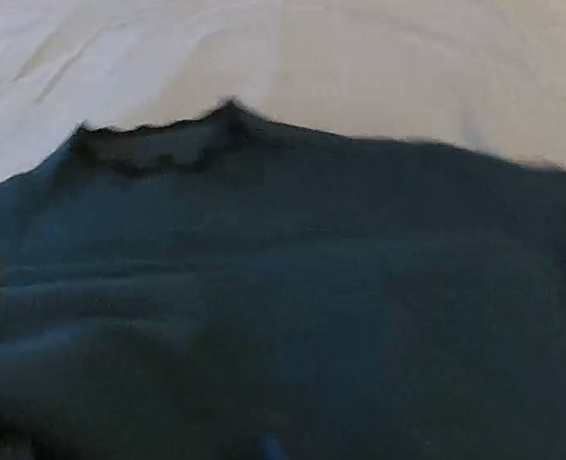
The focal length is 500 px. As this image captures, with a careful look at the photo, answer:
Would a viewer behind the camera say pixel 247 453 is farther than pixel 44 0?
No

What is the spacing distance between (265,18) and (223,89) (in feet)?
0.50

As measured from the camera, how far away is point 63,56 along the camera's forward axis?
463 mm

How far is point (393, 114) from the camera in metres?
0.31

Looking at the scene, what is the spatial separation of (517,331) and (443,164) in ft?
0.32

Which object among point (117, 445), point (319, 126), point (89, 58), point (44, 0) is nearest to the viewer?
point (117, 445)

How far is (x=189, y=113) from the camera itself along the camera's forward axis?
1.091 ft

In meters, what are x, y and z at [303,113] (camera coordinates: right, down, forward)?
(0.016, -0.075, 0.319)

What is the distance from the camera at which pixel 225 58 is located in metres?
0.40

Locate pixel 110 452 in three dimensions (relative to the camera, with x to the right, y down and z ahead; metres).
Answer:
(-0.041, 0.055, 0.108)

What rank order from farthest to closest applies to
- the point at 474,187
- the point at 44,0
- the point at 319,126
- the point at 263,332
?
the point at 44,0 > the point at 319,126 > the point at 474,187 > the point at 263,332

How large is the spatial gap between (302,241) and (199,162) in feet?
0.26

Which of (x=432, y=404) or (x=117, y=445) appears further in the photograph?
(x=432, y=404)

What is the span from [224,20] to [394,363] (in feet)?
1.35

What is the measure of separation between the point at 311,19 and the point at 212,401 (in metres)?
0.40

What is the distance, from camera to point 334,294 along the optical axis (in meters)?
0.18

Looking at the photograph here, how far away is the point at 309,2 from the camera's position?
0.49 meters

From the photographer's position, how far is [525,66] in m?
0.35

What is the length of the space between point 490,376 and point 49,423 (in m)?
0.13

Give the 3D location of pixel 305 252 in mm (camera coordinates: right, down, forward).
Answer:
(9, 9, 197)

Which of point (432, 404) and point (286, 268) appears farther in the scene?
point (286, 268)

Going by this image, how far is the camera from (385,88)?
337 mm

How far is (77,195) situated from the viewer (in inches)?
9.47
